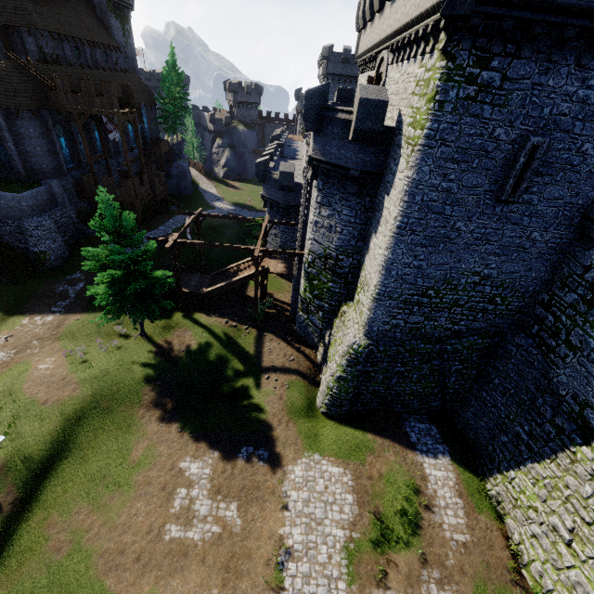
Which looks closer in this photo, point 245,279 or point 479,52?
point 479,52

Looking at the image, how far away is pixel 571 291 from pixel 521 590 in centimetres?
1285

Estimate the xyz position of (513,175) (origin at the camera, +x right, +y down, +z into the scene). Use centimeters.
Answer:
(850, -475, 1165)

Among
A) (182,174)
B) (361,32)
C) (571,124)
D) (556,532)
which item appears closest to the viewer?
(571,124)

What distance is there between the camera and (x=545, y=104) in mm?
10508

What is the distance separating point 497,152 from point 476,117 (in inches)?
66.0

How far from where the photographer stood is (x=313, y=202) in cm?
1903

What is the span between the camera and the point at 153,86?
6725cm

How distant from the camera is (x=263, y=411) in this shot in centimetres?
1884

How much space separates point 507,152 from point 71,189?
3711cm

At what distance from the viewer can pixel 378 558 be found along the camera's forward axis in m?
13.1

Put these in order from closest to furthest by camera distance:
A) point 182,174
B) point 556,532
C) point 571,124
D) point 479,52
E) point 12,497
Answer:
point 479,52 → point 571,124 → point 556,532 → point 12,497 → point 182,174

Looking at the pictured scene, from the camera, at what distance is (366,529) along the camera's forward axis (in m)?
13.9

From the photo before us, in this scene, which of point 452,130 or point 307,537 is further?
point 307,537

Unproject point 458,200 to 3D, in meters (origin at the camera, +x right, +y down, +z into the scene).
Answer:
(6.76, -4.07, 12.46)

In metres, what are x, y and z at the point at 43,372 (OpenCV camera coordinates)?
(-16.64, 4.96, 19.47)

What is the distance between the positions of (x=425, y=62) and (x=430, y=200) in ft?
16.7

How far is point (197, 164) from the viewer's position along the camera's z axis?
62125 millimetres

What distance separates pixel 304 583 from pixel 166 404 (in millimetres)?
12024

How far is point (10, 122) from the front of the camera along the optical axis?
26031mm

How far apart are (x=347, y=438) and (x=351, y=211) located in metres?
13.3

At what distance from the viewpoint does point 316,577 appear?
12.4 metres

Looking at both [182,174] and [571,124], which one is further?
[182,174]
